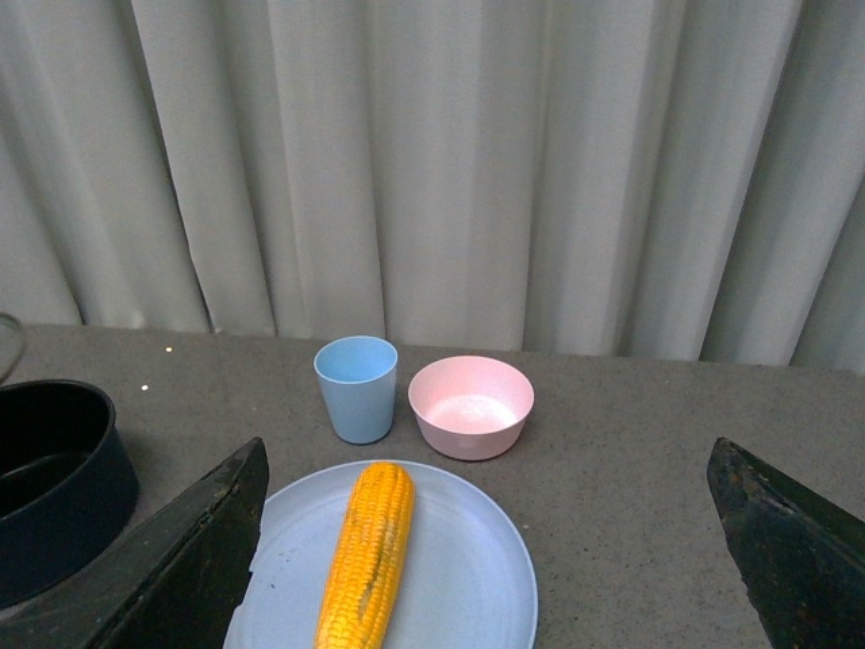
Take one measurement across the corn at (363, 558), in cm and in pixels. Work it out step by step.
Actual size ≈ 4.7 cm
Endpoints: (335, 551), (402, 568)
Size in pixels = √((402 - 335)² + (568 - 551)²) = 69 px
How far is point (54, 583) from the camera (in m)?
0.394
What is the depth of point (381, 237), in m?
0.618
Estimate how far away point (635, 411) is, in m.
0.558
